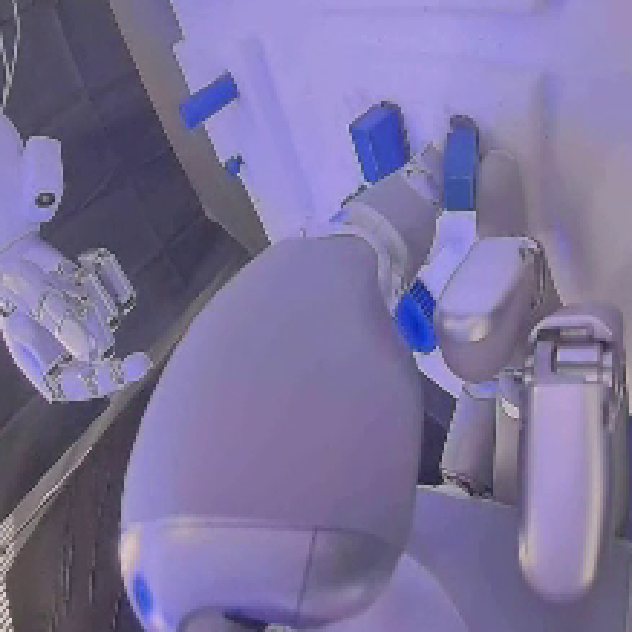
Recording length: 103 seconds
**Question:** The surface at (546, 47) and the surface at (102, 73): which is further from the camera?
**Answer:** The surface at (102, 73).

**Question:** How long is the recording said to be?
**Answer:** 103 seconds

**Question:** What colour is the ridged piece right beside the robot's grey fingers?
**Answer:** Blue

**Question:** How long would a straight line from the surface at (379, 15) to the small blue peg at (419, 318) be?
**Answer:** 13.5 cm.

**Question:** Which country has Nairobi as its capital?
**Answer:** Kenya

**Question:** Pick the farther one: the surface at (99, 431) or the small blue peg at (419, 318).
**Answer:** The surface at (99, 431).

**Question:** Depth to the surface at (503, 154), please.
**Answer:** 10.5 cm.

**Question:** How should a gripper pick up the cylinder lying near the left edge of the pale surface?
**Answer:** Grip it gently across its round sides so that it doesn't roll away.

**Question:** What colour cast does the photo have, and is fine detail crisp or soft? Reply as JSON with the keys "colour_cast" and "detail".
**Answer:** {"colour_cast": "purple-blue", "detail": "soft"}

